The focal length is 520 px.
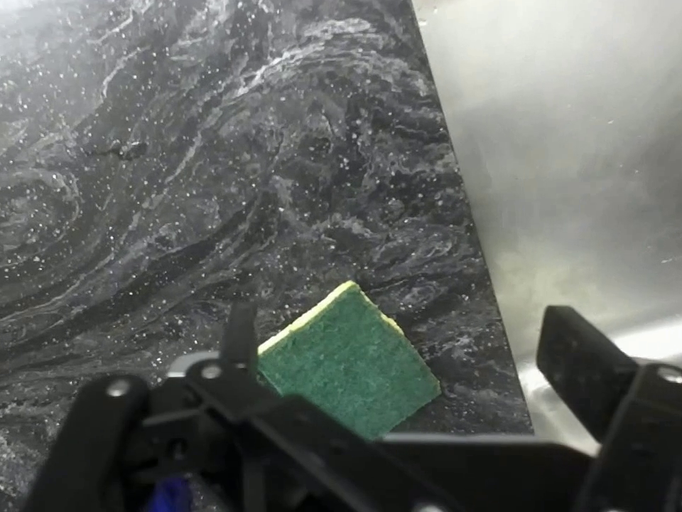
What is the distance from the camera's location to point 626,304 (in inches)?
17.27

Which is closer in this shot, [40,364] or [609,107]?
[40,364]

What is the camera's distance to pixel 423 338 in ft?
0.966

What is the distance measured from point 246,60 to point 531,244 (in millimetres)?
280

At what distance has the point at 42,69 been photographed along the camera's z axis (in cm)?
25.5

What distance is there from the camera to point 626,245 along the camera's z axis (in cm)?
43.2

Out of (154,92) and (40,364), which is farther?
(40,364)

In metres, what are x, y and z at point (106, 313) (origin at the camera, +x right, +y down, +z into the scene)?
(-0.134, 0.033, 0.289)

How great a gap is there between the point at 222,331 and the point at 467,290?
0.138 metres

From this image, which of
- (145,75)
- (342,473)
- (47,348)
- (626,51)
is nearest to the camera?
(342,473)

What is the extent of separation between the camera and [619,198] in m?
0.424

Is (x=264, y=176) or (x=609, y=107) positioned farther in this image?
(x=609, y=107)

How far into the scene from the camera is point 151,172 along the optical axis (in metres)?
0.272

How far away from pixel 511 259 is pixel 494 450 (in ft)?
1.175

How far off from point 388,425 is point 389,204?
0.123 meters

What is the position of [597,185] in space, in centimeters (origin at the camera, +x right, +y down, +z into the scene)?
(19.9, -5.5, 42.1)

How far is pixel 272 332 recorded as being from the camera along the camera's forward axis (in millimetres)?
294

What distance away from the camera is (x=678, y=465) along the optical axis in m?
0.085

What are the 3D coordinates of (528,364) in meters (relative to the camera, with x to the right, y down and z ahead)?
(0.155, 0.090, 0.444)

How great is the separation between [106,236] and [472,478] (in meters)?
0.249

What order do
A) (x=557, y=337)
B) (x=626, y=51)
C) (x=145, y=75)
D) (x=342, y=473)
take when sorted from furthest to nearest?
(x=626, y=51) → (x=145, y=75) → (x=557, y=337) → (x=342, y=473)

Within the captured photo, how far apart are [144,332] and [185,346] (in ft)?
0.082

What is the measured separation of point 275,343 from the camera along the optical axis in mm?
281
